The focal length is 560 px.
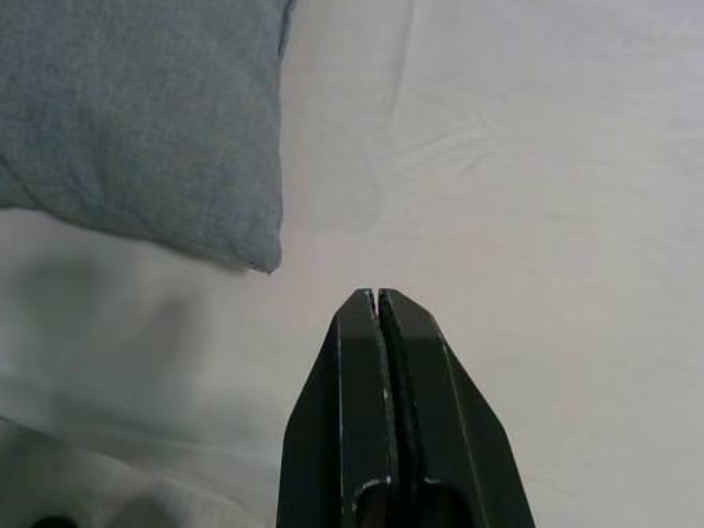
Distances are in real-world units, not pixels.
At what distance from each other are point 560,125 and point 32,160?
0.960 ft

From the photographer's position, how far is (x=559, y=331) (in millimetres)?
282

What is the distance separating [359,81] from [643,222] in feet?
0.597

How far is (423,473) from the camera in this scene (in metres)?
0.069

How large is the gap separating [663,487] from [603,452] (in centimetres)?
2.7

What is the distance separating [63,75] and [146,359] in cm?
13.9

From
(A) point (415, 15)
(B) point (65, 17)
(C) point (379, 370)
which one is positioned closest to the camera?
(C) point (379, 370)

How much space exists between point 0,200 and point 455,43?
289 millimetres

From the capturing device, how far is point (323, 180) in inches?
12.12

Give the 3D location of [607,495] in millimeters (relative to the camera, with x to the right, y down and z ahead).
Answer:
(111, 100, 253)

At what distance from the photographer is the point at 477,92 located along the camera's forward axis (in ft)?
1.128

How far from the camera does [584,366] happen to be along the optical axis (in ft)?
0.903

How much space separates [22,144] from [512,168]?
258 mm

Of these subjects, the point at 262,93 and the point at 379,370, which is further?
the point at 262,93

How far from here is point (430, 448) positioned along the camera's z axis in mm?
71

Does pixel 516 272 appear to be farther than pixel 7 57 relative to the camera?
Yes

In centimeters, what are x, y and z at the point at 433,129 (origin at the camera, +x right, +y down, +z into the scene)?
(4.8, -8.0, 33.0)

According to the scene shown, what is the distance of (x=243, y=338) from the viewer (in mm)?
278

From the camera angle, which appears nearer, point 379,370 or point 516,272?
point 379,370

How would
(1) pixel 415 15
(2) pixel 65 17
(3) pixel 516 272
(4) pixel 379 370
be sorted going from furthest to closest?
1. (1) pixel 415 15
2. (3) pixel 516 272
3. (2) pixel 65 17
4. (4) pixel 379 370

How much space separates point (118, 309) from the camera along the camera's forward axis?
27.5 cm

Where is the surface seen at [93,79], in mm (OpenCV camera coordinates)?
(-119, -85, 246)

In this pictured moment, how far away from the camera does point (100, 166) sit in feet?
0.847
